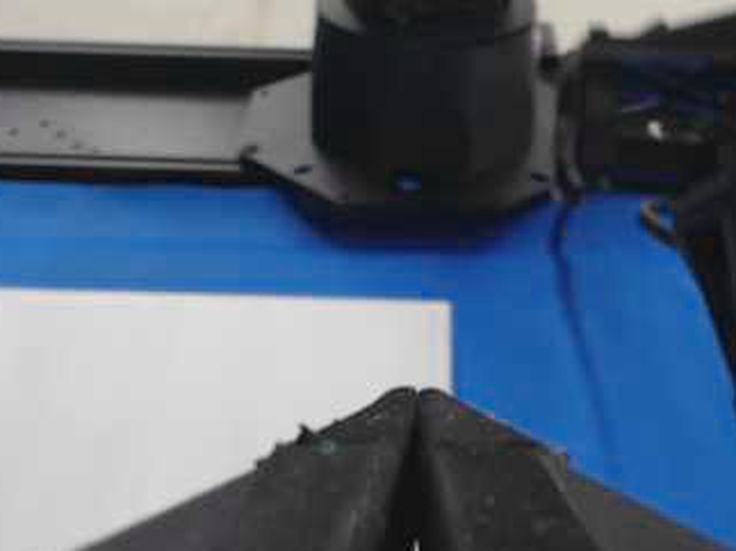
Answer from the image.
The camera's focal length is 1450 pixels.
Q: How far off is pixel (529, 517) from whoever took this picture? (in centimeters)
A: Roughly 8.1cm from the viewpoint.
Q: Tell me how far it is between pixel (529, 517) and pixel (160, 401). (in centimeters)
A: approx 51.6cm
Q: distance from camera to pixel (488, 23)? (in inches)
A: About 28.3in.
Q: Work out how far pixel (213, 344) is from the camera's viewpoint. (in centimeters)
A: 62.6cm from the camera.
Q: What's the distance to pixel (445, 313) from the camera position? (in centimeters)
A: 65.3cm from the camera.
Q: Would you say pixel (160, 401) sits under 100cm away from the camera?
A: Yes
